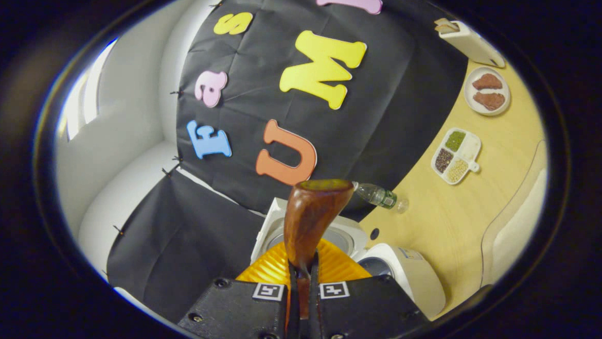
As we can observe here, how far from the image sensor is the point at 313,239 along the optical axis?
0.289 ft

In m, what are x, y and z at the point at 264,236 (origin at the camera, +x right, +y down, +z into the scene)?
(-0.066, 0.138, 0.275)

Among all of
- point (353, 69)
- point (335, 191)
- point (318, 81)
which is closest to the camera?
point (335, 191)

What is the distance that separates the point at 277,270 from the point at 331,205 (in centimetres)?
6.1

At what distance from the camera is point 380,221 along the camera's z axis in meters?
0.588

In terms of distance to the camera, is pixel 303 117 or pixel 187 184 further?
pixel 187 184

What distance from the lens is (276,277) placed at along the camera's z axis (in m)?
0.078

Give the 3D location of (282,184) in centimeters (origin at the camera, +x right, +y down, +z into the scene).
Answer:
(-8.9, 8.2, 78.1)

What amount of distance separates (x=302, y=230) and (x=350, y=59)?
68.2 centimetres

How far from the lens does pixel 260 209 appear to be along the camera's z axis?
825mm

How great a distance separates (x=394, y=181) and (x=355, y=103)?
40.5cm

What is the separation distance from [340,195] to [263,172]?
73.2 centimetres

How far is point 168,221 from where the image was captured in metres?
0.834

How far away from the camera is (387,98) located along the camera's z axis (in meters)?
0.510

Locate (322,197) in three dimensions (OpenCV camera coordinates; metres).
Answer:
(0.010, 0.015, 0.077)

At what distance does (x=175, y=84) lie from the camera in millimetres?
737

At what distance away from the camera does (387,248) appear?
245 mm

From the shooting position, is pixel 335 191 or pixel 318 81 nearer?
pixel 335 191

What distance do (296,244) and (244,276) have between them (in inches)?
1.68

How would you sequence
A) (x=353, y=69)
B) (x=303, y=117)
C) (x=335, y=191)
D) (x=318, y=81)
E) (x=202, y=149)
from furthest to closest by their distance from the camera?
(x=202, y=149)
(x=303, y=117)
(x=318, y=81)
(x=353, y=69)
(x=335, y=191)

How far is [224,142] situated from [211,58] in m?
0.587

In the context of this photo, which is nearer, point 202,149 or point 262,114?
point 262,114

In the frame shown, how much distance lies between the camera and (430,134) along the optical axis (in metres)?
0.503
